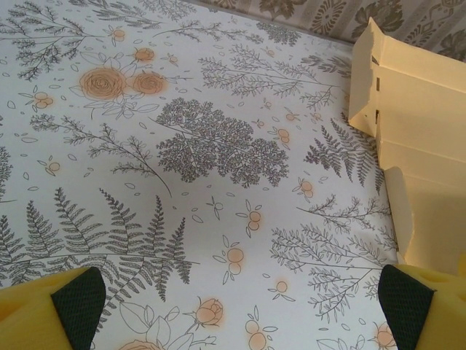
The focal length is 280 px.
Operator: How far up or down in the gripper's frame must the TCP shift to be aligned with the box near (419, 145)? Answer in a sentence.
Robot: Go 3.9 cm down.
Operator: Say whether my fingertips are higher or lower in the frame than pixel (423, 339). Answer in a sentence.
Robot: The fingertips are higher in the frame.
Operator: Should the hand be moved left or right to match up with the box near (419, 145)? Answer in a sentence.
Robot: For the box near (419, 145), it's right.
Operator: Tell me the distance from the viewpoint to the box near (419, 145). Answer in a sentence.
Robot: The box near (419, 145) sits about 32.5 cm away.
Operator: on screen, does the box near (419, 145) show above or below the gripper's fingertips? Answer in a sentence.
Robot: The box near (419, 145) appears above the gripper's fingertips in the picture.
